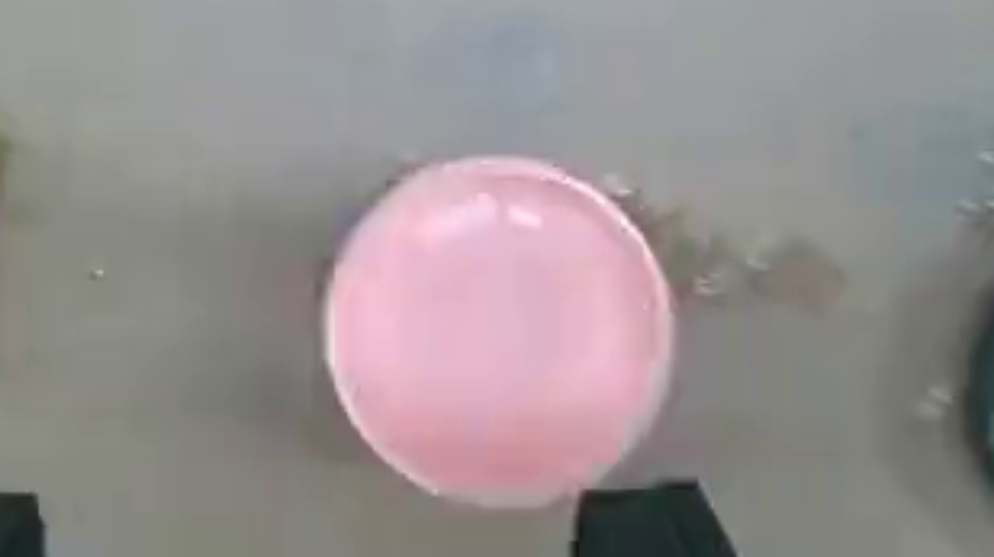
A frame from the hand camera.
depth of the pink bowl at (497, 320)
I'd say 20.8 inches.
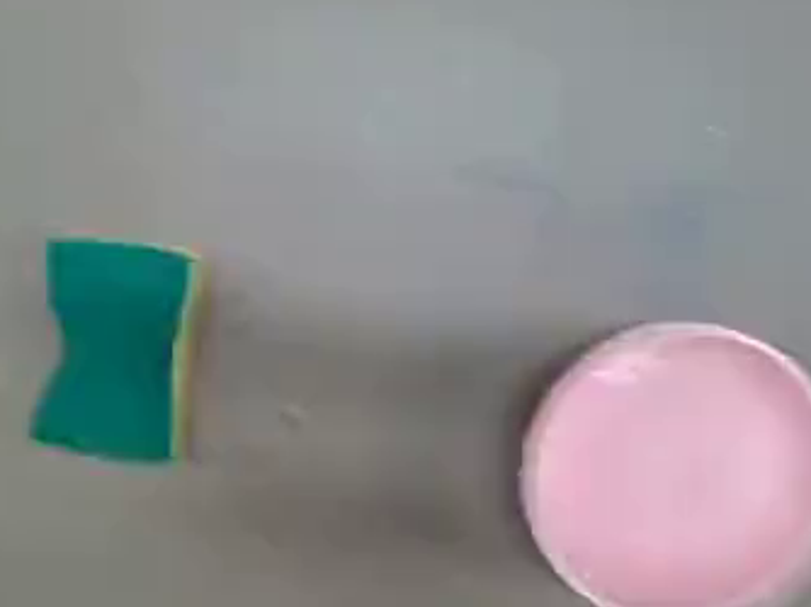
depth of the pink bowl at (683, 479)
I'd say 17.5 inches.
